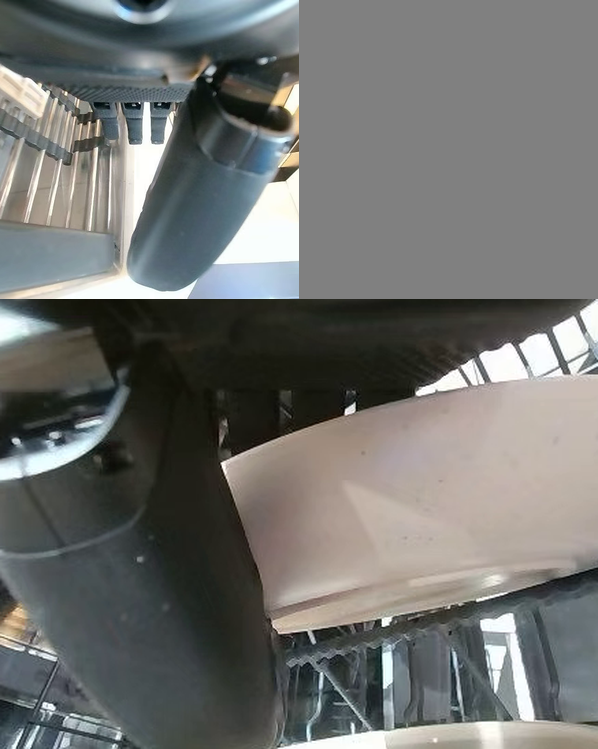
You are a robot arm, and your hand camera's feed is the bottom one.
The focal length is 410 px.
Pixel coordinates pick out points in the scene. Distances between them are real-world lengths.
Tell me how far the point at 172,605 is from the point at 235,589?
0.011m

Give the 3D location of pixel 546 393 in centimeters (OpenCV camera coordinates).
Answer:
(5.2, -2.7, 9.2)

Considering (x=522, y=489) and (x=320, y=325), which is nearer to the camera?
(x=320, y=325)

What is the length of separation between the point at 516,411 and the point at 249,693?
0.081 meters

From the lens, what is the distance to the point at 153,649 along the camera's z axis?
0.066 meters

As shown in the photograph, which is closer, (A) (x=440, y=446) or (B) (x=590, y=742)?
(A) (x=440, y=446)

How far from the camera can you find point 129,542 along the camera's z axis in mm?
56

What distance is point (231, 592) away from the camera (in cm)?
6.9

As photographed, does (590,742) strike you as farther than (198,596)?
Yes

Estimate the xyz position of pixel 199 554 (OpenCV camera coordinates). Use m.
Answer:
(-0.016, 0.005, 0.064)

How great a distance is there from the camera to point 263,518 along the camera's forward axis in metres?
0.082

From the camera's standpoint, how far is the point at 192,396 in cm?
6.3

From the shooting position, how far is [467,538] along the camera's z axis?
0.304ft

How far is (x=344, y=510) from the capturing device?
0.085 metres

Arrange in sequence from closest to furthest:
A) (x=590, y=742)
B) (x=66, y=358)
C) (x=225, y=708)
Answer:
(x=66, y=358), (x=225, y=708), (x=590, y=742)

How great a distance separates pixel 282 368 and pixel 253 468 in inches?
0.78

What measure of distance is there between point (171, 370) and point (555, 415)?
79 millimetres

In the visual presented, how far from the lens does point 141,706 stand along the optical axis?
2.87 inches

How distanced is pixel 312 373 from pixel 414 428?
0.025m

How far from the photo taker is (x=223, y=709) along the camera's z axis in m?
0.079

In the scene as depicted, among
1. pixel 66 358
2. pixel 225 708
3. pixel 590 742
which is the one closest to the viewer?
pixel 66 358

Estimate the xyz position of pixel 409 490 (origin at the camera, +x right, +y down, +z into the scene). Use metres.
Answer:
(0.023, -0.007, 0.087)

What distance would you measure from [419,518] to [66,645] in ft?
0.233
